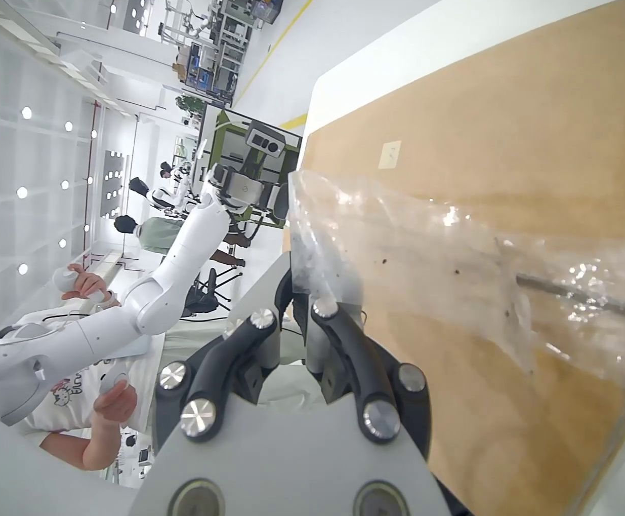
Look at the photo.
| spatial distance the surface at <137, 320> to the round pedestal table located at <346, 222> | no round pedestal table in this image |
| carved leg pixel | no carved leg in view |
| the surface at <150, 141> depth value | 198.9 in |
